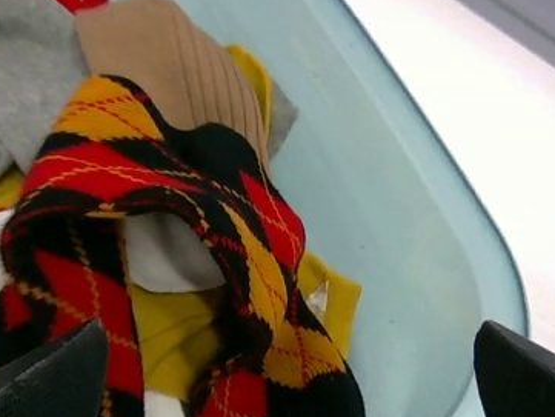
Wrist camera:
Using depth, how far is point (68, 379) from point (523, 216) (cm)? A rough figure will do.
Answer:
29 cm.
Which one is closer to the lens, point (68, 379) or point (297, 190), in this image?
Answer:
Point (68, 379).
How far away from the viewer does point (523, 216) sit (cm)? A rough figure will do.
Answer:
34 cm.
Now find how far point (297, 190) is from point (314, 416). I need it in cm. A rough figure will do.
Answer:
14 cm.
